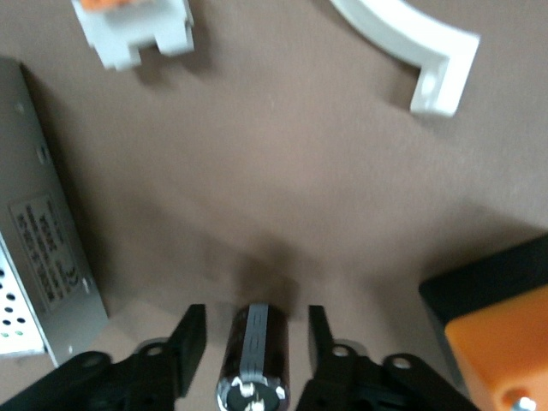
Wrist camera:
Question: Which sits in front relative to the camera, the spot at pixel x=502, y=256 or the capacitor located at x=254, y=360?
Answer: the capacitor located at x=254, y=360

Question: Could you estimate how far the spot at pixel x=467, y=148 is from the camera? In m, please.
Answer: 0.141 m

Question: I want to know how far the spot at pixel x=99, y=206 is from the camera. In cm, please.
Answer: 15.1 cm

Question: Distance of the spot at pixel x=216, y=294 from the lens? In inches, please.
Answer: 6.5 in

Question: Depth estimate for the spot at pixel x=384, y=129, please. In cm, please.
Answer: 13.9 cm

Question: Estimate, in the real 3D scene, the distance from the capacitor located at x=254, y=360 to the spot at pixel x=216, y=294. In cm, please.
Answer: 4.7 cm

